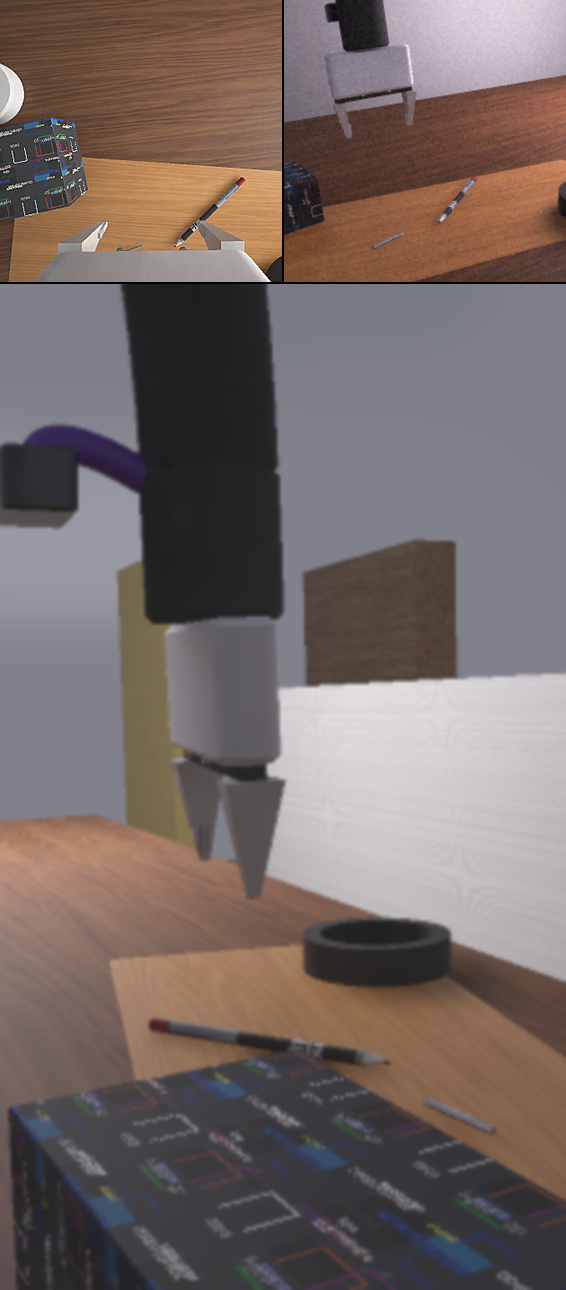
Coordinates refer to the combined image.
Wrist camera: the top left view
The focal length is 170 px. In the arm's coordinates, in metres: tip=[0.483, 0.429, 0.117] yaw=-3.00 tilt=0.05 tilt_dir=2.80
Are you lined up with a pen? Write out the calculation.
Pen: at (210, 210)
Where the gripper would land: (148, 186)
Error right in the picture ~ 0.090 m
Error up in the picture ~ -0.034 m
Picture right, in the arm's axes = (cos(yaw), sin(yaw)) = (cos(-3.00), sin(-3.00)) = (-0.990, -0.141)
Picture up, in the arm's axes = (-sin(yaw), cos(yaw)) = (0.141, -0.990)
Move = error right * picture right + error up * picture up = 0.090 * (-0.990, -0.141) + (-0.034) * (0.141, -0.990) = (-0.094, 0.021) m
New position = tip + move = (0.483, 0.429) + (-0.094, 0.021) = (0.389, 0.450) m
Distance to move = sqrt((-0.094)**2 + 0.021**2) = 0.096 m
Lined up (within 0.02 m)? 0.096 >= 0.02, so no
